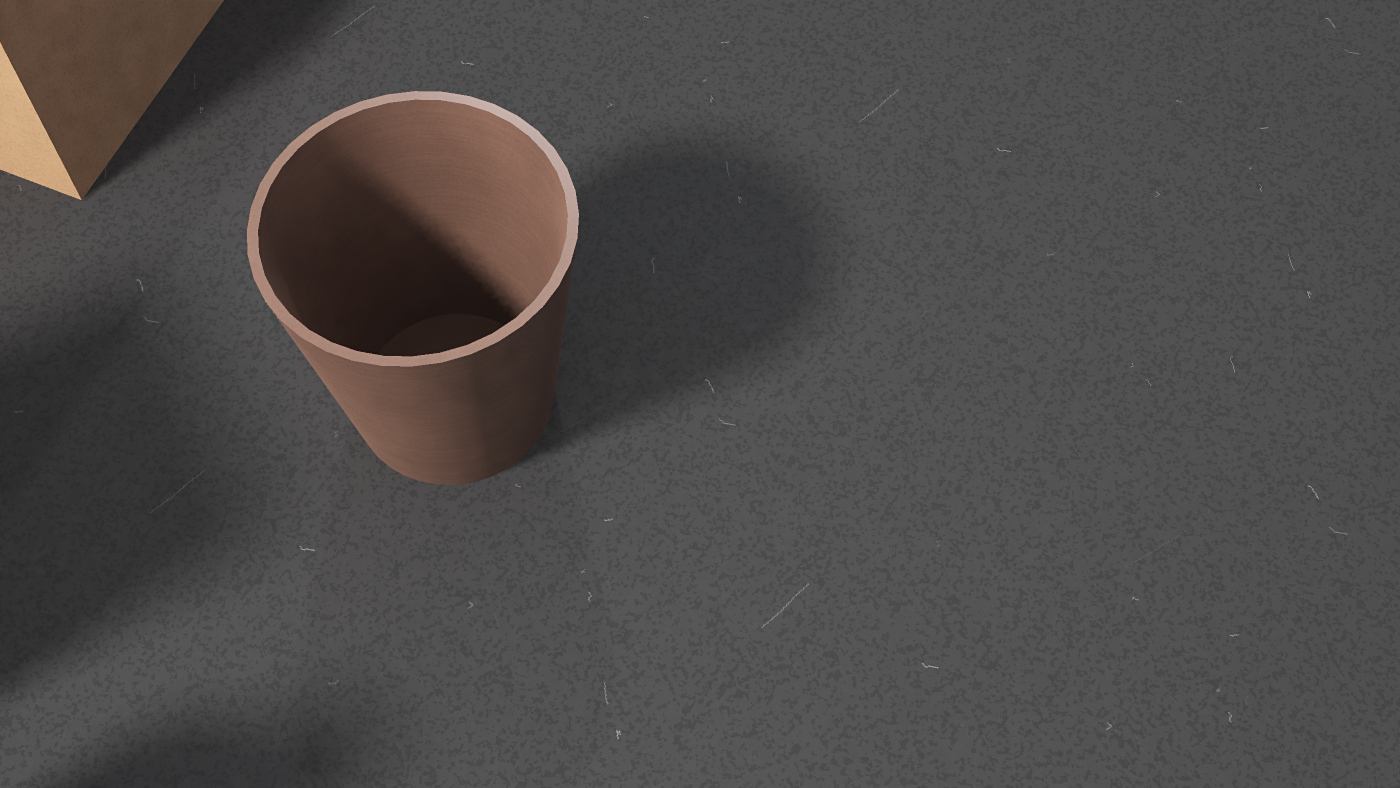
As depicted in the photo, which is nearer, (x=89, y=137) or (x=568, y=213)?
(x=568, y=213)

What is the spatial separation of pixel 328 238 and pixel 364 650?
122mm

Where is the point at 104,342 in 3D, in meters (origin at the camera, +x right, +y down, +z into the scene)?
(-0.193, -0.017, 0.580)

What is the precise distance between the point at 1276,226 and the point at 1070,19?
10.8 centimetres

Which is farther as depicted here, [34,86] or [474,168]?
[34,86]

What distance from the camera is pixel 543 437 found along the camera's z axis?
0.565m

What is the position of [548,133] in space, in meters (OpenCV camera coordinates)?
(-0.053, -0.090, 0.621)

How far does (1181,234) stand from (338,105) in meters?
0.293

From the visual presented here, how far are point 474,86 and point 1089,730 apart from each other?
0.303m

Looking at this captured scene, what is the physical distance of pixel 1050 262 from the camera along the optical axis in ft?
1.959

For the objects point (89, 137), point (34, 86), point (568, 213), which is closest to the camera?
point (568, 213)

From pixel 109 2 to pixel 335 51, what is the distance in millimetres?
84

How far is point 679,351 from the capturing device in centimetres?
58.0

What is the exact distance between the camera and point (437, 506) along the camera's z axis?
1.814 ft

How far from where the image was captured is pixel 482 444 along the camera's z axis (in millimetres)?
529

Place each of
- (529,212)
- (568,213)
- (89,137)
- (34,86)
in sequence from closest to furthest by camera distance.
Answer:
(568,213), (529,212), (34,86), (89,137)

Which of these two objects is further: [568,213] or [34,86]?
[34,86]

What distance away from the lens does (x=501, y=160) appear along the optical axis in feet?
1.694

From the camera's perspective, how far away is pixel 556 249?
51.4 cm

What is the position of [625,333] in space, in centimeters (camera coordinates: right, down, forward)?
(-2.4, -2.0, 58.3)

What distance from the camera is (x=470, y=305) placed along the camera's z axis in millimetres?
577

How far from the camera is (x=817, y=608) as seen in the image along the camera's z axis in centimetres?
53.7

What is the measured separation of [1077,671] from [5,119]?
0.380 metres
